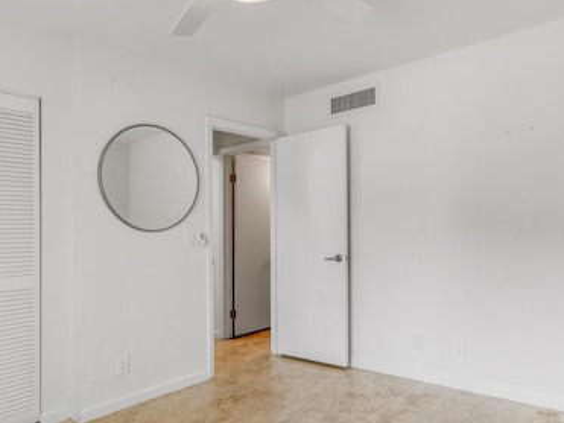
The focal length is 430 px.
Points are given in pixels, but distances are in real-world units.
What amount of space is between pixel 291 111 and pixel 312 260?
1.40 meters

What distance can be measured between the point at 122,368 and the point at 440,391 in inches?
84.8

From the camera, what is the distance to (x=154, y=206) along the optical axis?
10.2 feet

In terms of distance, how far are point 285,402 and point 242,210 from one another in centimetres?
240

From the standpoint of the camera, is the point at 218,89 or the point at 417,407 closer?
the point at 417,407

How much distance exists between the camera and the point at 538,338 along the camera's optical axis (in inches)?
100

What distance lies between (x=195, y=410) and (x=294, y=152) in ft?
7.16

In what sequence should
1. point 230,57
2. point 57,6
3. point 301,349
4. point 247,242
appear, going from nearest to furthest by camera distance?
point 57,6
point 230,57
point 301,349
point 247,242

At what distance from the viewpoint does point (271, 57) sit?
3132mm

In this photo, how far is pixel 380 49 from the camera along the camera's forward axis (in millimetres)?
2987

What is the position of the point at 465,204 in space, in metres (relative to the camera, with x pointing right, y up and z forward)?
(1.27, 0.04, 2.88)

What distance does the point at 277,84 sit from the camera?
3.70m

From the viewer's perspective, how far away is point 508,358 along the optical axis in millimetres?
2669

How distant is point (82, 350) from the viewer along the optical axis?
274 cm

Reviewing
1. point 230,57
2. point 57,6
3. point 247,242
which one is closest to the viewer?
point 57,6

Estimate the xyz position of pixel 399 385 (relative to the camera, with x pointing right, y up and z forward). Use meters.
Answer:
(0.85, -1.26, 3.00)

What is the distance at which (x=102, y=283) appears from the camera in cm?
284

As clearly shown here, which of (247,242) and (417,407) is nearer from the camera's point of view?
(417,407)

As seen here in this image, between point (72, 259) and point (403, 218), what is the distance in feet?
7.48

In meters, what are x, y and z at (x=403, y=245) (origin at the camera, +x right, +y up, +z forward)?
(0.93, -0.26, 3.20)

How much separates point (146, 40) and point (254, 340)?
300 cm

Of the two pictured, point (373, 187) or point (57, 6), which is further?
point (373, 187)

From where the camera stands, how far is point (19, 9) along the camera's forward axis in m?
2.56
